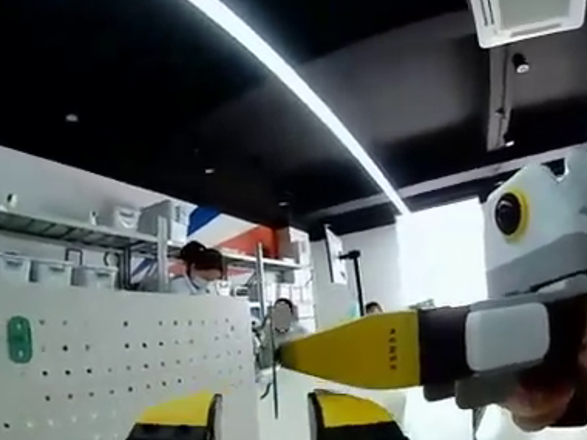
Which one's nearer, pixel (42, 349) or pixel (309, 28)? Pixel (42, 349)
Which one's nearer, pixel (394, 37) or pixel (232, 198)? Pixel (394, 37)
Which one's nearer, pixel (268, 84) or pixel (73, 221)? Pixel (73, 221)
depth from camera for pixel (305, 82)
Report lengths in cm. Roughly 211 centimetres
